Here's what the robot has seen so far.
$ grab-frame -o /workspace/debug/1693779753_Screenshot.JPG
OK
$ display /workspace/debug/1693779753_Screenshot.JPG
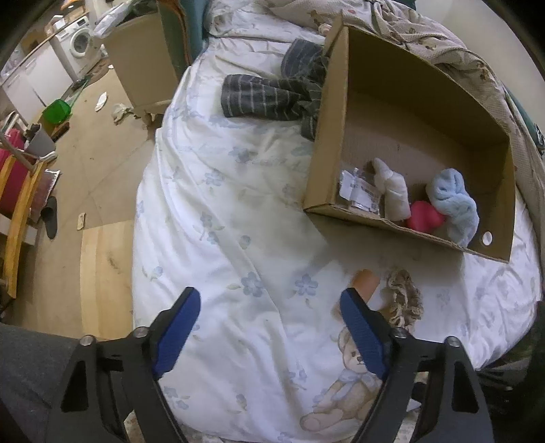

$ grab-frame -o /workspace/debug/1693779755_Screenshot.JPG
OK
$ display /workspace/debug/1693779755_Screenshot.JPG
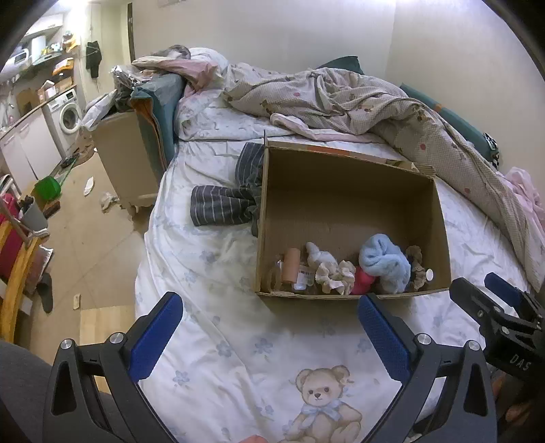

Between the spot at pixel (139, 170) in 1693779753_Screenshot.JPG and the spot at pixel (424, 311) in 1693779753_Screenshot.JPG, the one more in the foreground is the spot at pixel (424, 311) in 1693779753_Screenshot.JPG.
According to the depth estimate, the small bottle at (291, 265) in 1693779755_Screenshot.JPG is 295 mm from the camera.
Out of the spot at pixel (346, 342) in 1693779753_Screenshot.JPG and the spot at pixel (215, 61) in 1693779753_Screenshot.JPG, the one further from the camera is the spot at pixel (215, 61) in 1693779753_Screenshot.JPG.
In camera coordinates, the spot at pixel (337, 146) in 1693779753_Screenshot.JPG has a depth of 123 mm.
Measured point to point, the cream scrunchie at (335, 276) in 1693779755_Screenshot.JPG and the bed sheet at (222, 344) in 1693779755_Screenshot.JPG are 179 mm apart.
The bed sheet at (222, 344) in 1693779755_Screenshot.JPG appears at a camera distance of 241 mm.
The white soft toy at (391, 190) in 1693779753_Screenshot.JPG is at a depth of 193 mm.
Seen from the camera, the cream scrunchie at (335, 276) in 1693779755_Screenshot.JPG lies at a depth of 276 mm.
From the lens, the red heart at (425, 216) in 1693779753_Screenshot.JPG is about 198 mm away.
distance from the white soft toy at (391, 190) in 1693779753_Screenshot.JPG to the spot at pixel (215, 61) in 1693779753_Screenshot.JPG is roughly 405 mm
